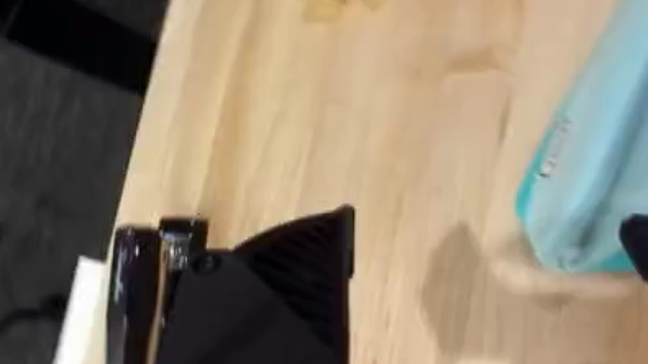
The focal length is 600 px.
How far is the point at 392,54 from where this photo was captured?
1.370 feet

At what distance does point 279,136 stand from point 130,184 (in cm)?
15.6

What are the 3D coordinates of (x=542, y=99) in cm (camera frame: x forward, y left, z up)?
(36.0, -13.4, 5.1)

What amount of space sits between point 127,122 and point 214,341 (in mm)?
1841

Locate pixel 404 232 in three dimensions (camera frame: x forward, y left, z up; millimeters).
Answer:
(388, -53, -33)

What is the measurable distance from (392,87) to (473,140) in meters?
0.071

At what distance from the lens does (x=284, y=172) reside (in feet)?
1.458

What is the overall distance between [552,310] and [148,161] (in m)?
0.347

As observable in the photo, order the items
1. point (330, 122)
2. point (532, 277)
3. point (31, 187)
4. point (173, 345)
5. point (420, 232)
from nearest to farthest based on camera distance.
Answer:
point (173, 345) < point (532, 277) < point (420, 232) < point (330, 122) < point (31, 187)

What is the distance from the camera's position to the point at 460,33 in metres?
0.396

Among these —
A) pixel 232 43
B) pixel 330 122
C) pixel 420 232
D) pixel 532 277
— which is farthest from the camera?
pixel 232 43

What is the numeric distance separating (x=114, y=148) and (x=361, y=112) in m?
1.595

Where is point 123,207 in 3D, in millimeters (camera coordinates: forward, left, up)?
(522, 171, -22)

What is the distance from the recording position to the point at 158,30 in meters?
1.819

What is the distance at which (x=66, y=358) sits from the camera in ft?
2.986

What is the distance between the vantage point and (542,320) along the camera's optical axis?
33.6cm

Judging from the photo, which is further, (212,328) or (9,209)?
(9,209)

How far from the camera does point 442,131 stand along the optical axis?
1.274ft

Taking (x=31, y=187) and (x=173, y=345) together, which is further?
(x=31, y=187)

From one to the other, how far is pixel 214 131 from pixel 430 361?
249mm

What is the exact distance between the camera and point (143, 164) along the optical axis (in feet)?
1.710

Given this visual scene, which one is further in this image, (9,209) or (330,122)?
(9,209)

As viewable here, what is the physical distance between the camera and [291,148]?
446mm
